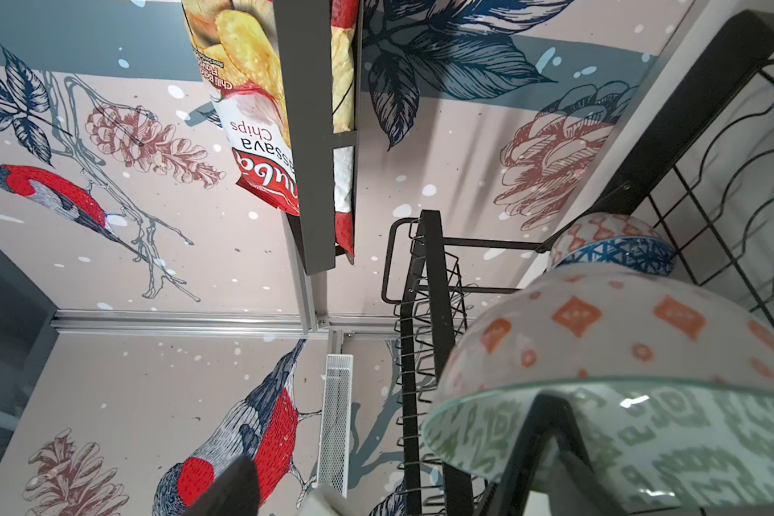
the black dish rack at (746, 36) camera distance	26.5 centimeters
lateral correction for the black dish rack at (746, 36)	Right
